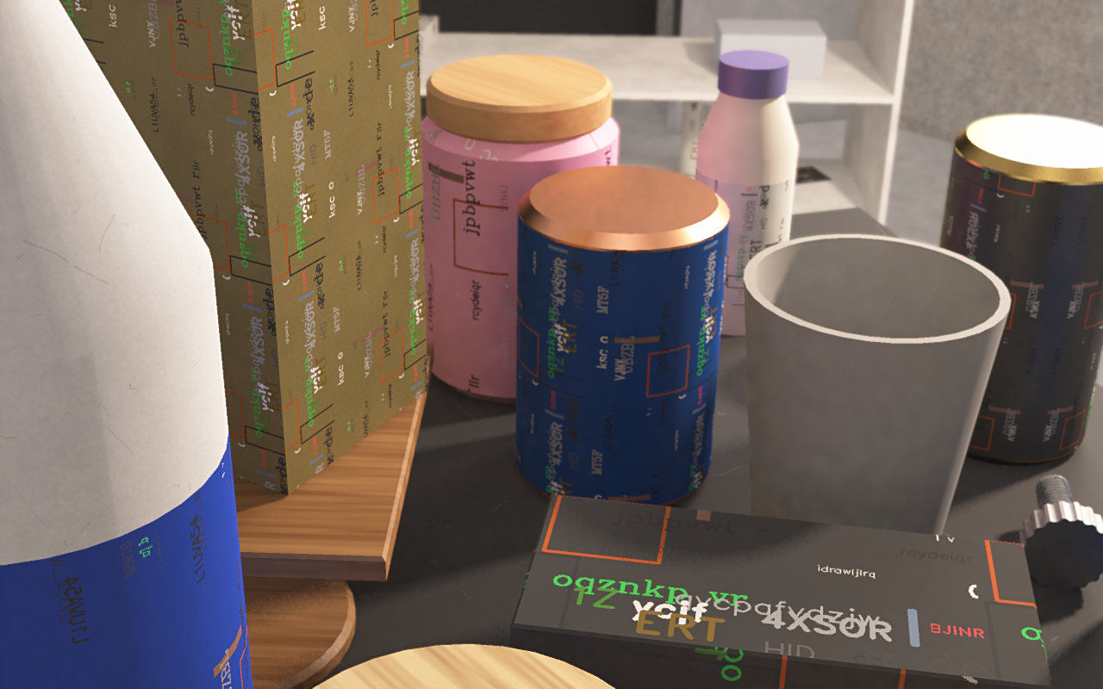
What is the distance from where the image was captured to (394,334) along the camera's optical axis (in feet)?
1.424

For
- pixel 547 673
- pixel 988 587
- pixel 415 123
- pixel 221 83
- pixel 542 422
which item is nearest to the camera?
pixel 547 673

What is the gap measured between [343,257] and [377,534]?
0.247 feet

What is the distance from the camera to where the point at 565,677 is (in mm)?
300

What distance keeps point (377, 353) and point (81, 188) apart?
19.2 centimetres

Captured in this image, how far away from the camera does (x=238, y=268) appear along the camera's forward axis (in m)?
0.380

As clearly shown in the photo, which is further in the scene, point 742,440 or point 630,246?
point 742,440

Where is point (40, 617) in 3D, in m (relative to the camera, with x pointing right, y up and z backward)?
(-0.088, -0.047, -0.255)

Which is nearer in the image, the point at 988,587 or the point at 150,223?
the point at 150,223

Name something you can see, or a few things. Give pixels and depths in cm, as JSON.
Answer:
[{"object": "can", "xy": [619, 332], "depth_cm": 49.8}, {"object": "cup", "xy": [860, 393], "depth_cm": 42.3}]

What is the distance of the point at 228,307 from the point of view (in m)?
0.387

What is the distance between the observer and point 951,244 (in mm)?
552

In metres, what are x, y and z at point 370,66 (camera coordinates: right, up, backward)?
(-0.048, 0.074, -0.392)

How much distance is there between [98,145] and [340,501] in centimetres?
17.7

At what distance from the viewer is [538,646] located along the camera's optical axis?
1.207 ft

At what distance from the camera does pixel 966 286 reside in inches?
18.30

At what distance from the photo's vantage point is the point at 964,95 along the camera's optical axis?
3.504 meters
